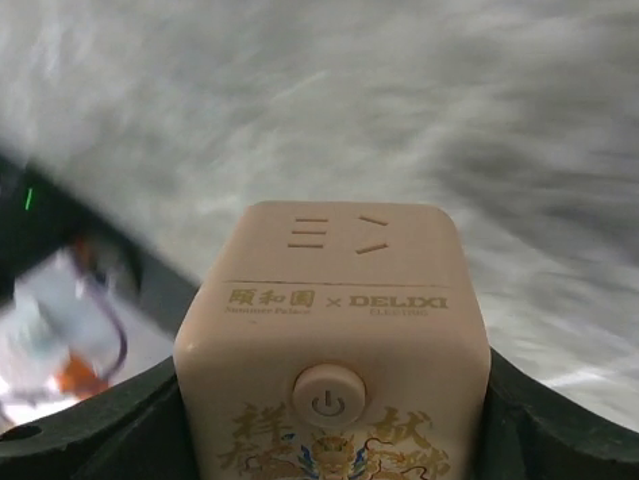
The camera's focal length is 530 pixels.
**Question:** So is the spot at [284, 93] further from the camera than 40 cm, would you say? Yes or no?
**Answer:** no

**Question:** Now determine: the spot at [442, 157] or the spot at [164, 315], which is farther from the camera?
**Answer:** spot at [164, 315]

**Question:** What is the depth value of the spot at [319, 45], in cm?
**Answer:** 18.2

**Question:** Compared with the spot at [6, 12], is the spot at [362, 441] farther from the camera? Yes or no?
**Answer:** no

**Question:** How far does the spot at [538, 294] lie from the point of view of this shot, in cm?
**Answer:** 18.5

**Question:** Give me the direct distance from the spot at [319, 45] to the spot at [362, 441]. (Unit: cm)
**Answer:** 13.3

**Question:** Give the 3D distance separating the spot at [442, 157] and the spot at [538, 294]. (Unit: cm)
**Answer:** 6.1

